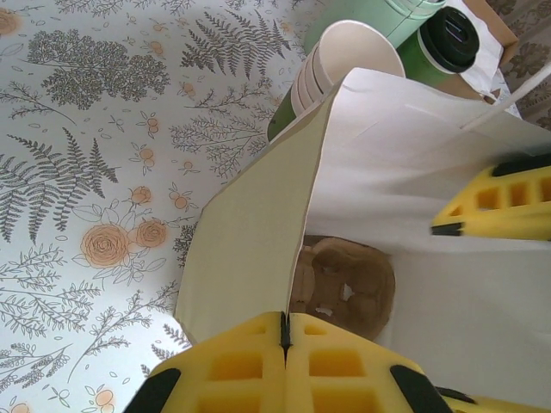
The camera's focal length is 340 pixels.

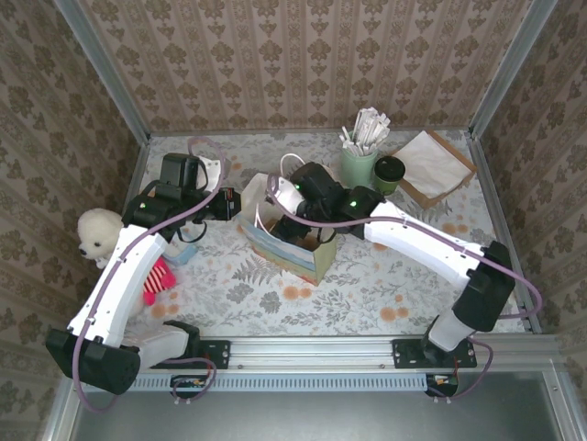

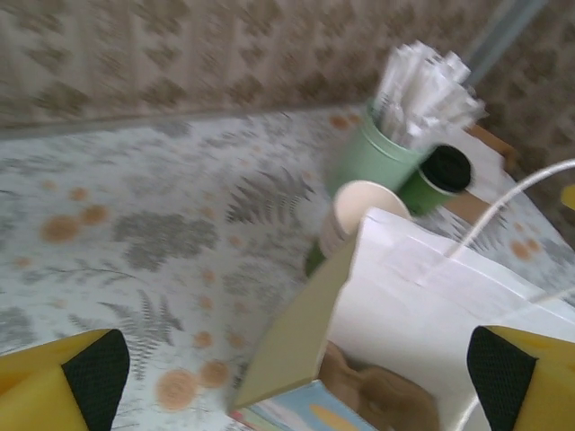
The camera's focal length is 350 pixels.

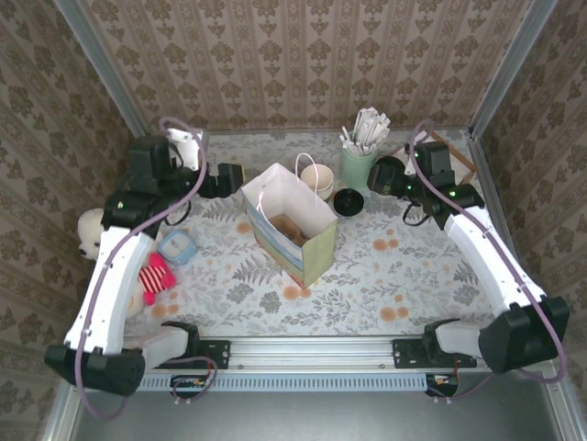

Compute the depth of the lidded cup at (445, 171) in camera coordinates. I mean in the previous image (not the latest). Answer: 500 millimeters
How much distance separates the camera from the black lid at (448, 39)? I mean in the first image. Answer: 398 millimeters
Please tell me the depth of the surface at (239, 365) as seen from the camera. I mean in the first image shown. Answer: 72 millimeters
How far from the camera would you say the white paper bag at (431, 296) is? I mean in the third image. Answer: 270 millimeters
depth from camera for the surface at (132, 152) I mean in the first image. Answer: 339 millimeters
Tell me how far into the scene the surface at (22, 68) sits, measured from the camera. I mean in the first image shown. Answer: 318 millimeters
